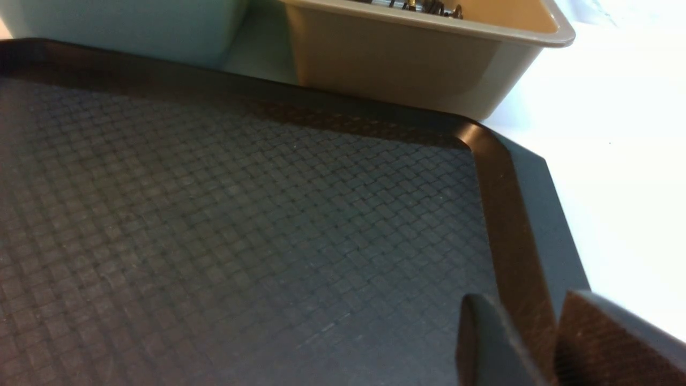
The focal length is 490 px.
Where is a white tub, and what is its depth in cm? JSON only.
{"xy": [401, 57], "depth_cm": 35.4}
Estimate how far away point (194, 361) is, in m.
0.214
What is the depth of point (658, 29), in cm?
60.8
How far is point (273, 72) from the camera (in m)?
0.411
